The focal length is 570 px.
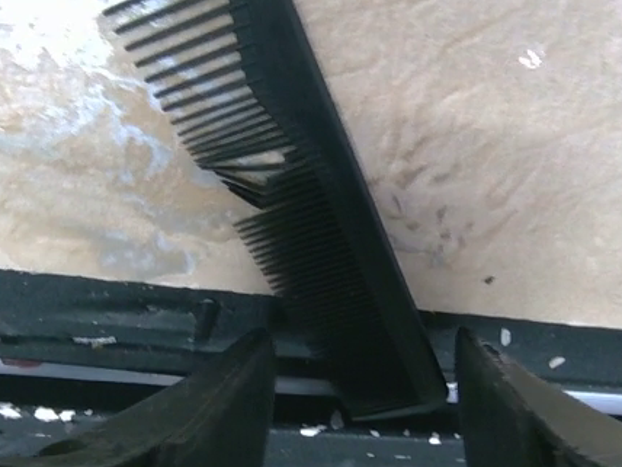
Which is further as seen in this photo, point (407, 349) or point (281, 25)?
point (407, 349)

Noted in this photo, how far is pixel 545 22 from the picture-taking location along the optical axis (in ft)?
0.301

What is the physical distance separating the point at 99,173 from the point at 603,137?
9.4cm

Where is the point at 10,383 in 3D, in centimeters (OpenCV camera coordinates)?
(-7.3, 3.7, 14.5)

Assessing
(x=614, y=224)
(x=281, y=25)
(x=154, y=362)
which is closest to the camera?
(x=281, y=25)

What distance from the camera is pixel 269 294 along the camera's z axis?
127 mm

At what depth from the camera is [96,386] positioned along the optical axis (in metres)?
0.146

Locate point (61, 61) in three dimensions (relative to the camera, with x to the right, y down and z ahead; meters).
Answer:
(-0.040, -0.028, 0.099)

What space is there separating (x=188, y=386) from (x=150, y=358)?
3.8 centimetres

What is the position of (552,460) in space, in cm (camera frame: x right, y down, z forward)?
(3.1, 2.9, 6.8)

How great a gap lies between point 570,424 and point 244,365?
0.209 ft

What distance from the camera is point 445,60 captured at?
0.315 feet

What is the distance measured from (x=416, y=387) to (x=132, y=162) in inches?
3.15

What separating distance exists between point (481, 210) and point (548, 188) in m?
0.014

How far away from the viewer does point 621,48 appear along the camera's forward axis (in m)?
0.093

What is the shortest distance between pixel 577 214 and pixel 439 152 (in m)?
0.033

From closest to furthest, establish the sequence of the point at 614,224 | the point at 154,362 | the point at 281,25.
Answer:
the point at 281,25
the point at 614,224
the point at 154,362

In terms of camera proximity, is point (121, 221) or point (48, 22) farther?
point (121, 221)

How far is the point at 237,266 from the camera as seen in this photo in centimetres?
12.2

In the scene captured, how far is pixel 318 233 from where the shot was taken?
0.113 meters

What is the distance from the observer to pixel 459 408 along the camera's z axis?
0.460 feet

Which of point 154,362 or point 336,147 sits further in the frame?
point 154,362

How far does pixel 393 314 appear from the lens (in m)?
0.122
